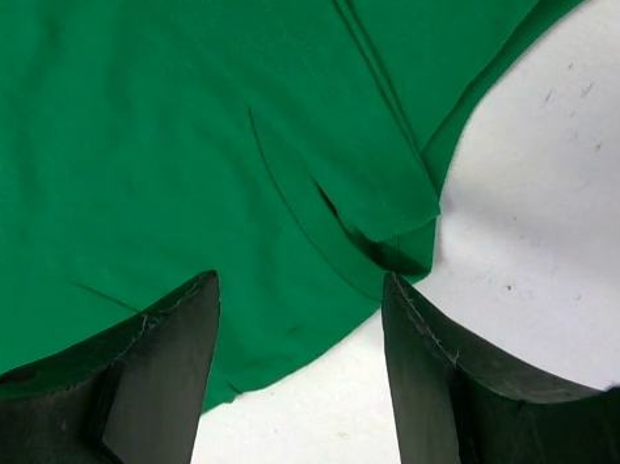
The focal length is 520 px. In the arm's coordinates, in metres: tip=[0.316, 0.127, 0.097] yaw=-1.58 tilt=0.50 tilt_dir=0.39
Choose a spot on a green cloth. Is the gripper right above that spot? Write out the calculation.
Green cloth: pixel (142, 98)
Where the gripper would land: (345, 189)
Offset right in the image ≈ -0.092 m
Offset up in the image ≈ 0.035 m
Image right, in the arm's axes = (cos(yaw), sin(yaw)) = (cos(-1.58), sin(-1.58)) = (-0.009, -1.000)
Image up, in the arm's axes = (-sin(yaw), cos(yaw)) = (1.000, -0.009)
Move = offset right * image right + offset up * image up = -0.092 * (-0.009, -1.000) + 0.035 * (1.000, -0.009) = (0.036, 0.092) m
Goal = tip + move = (0.316, 0.127) + (0.036, 0.092) = (0.352, 0.219) m
Distance to move = sqrt(0.036^2 + 0.092^2) = 0.099 m
Lined up (within 0.02 m)? 0.099 >= 0.02, so no
